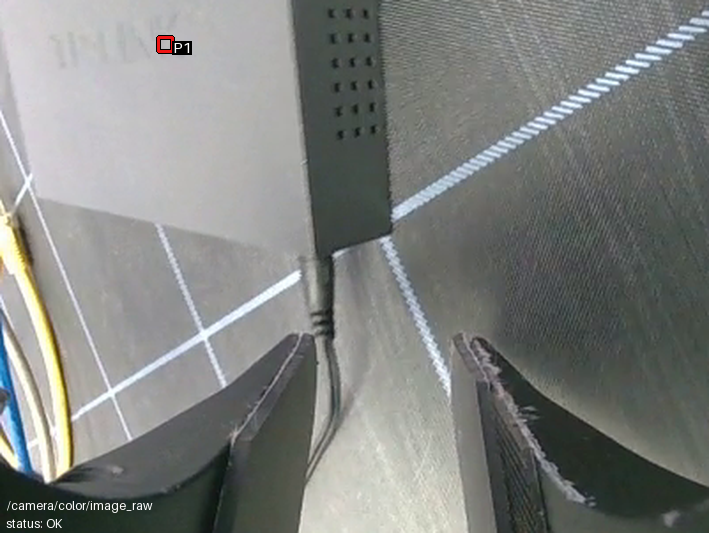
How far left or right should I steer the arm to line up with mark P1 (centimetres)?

Best guess: 5 centimetres left.

